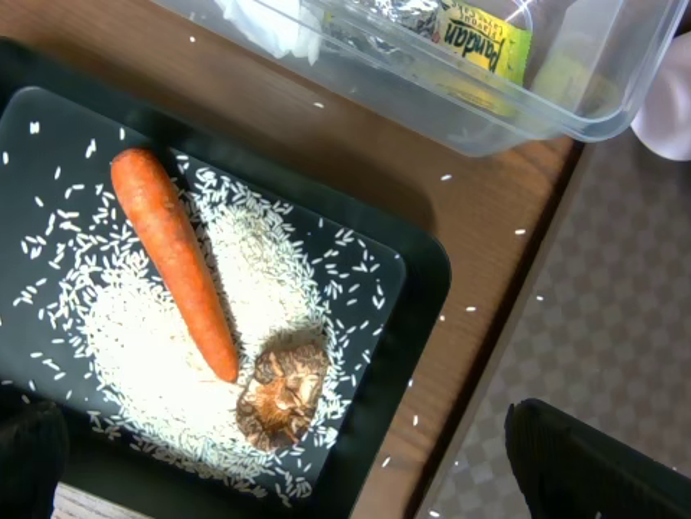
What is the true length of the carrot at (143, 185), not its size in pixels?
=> I make the carrot at (143, 185) about 13.3 centimetres.
